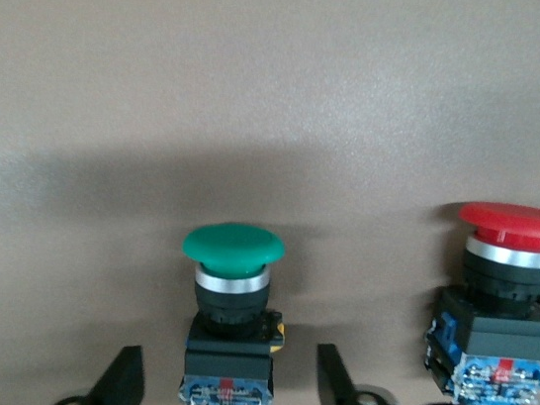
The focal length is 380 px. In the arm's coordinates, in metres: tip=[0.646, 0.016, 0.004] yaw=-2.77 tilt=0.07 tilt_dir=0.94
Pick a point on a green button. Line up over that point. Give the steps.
Green button: at (232, 323)
Spot straight below the gripper: (229, 358)
Gap right in the picture ~ 0.004 m
Gap up in the picture ~ 0.023 m
Picture right, in the arm's axes = (cos(yaw), sin(yaw)) = (cos(-2.77), sin(-2.77)) = (-0.932, -0.363)
Picture up, in the arm's axes = (-sin(yaw), cos(yaw)) = (0.363, -0.932)
Move = gap right * picture right + gap up * picture up = 0.004 * (-0.932, -0.363) + 0.023 * (0.363, -0.932) = (0.005, -0.023) m
New position = tip + move = (0.646, 0.016) + (0.005, -0.023) = (0.651, -0.007) m
Distance to move = sqrt(0.005**2 + (-0.023)**2) = 0.024 m
Lined up before moving (within 0.02 m)? 0.024 >= 0.02, so no
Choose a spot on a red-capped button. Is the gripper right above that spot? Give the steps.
Red-capped button: at (503, 297)
Spot straight below the gripper: (229, 358)
Gap right in the picture ~ 0.102 m
Gap up in the picture ~ 0.033 m
Picture right, in the arm's axes = (cos(yaw), sin(yaw)) = (cos(-2.77), sin(-2.77)) = (-0.932, -0.363)
Picture up, in the arm's axes = (-sin(yaw), cos(yaw)) = (0.363, -0.932)
Move = gap right * picture right + gap up * picture up = 0.102 * (-0.932, -0.363) + 0.033 * (0.363, -0.932) = (-0.083, -0.068) m
New position = tip + move = (0.646, 0.016) + (-0.083, -0.068) = (0.563, -0.052) m
Distance to move = sqrt((-0.083)**2 + (-0.068)**2) = 0.107 m
Lined up (within 0.02 m)? 0.107 >= 0.02, so no
